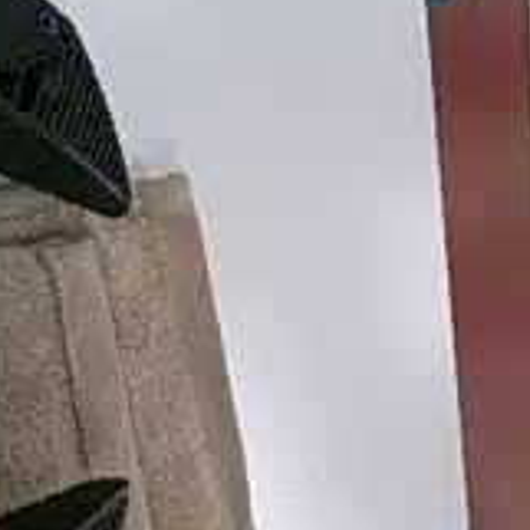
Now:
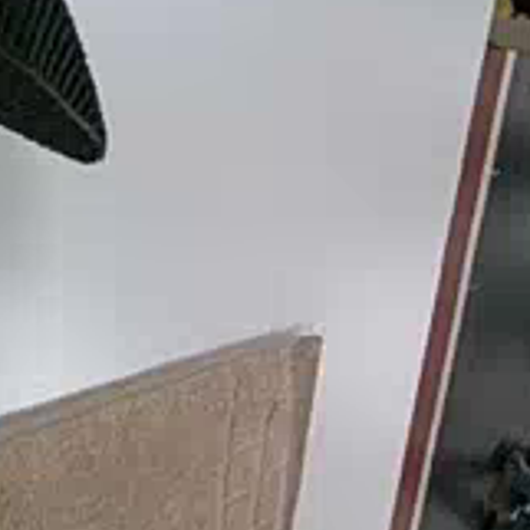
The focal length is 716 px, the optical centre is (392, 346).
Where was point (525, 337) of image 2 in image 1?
out of view
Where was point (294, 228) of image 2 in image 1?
out of view
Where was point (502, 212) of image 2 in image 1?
out of view
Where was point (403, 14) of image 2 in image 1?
out of view
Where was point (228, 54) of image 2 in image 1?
out of view
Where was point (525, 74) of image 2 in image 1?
out of view
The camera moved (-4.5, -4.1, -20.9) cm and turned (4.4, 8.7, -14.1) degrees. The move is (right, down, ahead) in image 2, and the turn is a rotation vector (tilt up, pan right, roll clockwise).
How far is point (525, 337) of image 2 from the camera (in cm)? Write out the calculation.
Same point in image 1: out of view, so can't triangulate
Depth ~ 443.7 cm
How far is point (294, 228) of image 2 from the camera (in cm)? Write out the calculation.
Same point in image 1: out of view, so can't triangulate
Depth ~ 37.6 cm
